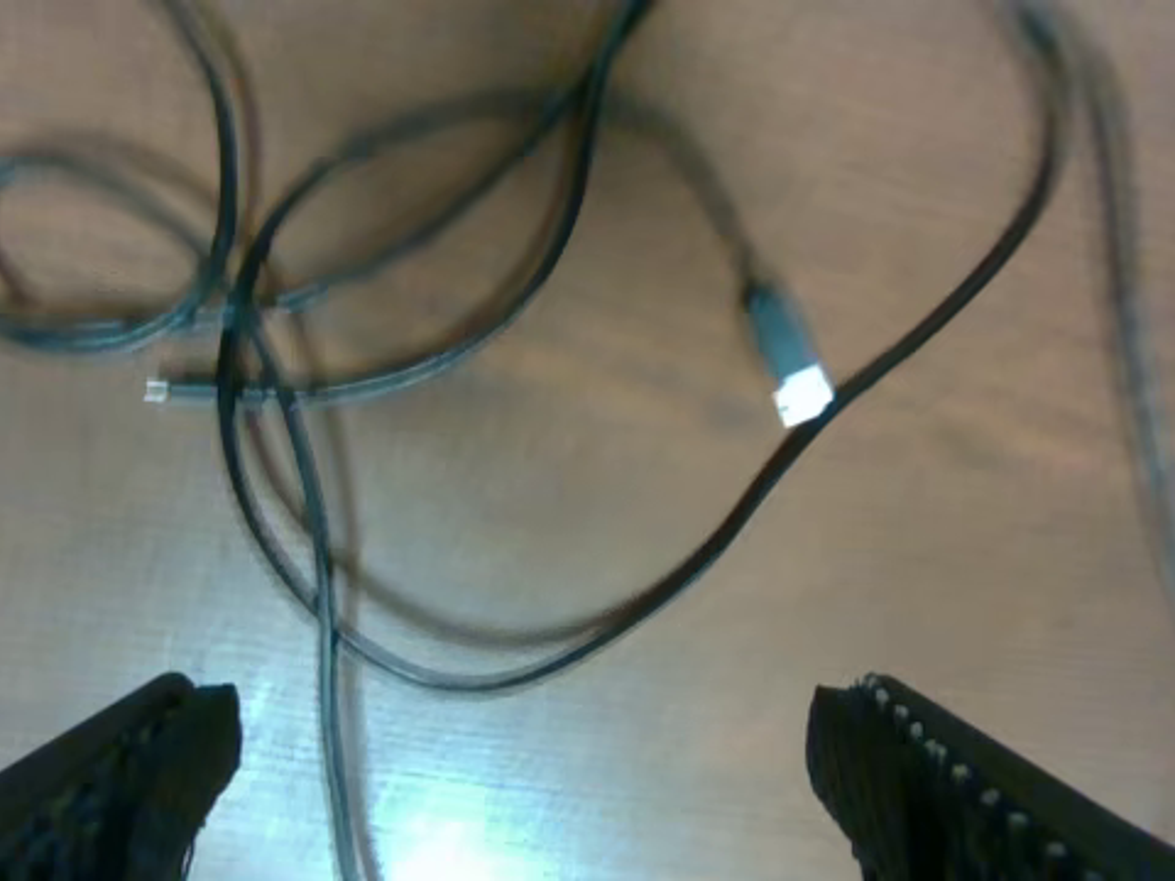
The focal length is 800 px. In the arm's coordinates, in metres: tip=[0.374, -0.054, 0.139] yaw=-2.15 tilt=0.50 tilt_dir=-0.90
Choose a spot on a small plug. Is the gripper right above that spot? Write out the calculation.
Small plug: pixel (804, 392)
Where the gripper would land: (444, 559)
Gap right in the image ≈ 0.115 m
Gap up in the image ≈ 0.053 m
Image right, in the arm's axes = (cos(yaw), sin(yaw)) = (cos(-2.15), sin(-2.15)) = (-0.547, -0.837)
Image up, in the arm's axes = (-sin(yaw), cos(yaw)) = (0.837, -0.547)
Move = gap right * image right + gap up * image up = 0.115 * (-0.547, -0.837) + 0.053 * (0.837, -0.547) = (-0.019, -0.125) m
Goal = tip + move = (0.374, -0.054) + (-0.019, -0.125) = (0.355, -0.179) m
Length of the move = sqrt((-0.019)^2 + (-0.125)^2) = 0.126 m
Lined up (within 0.02 m)? 0.126 >= 0.02, so no
